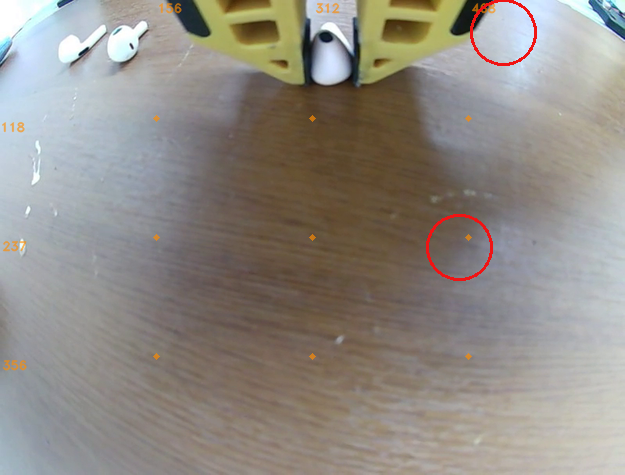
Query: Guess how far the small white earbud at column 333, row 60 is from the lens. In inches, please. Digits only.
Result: 3.2
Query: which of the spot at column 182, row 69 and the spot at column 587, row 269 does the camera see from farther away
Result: spot at column 182, row 69
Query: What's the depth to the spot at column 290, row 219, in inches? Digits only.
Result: 2.8
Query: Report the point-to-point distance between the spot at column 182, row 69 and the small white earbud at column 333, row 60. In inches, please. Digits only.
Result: 2.2
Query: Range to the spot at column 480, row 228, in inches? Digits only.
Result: 2.7
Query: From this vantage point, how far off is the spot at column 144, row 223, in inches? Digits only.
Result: 2.9
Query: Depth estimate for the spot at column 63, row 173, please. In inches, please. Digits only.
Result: 3.2
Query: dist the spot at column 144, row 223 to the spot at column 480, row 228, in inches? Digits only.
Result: 3.2
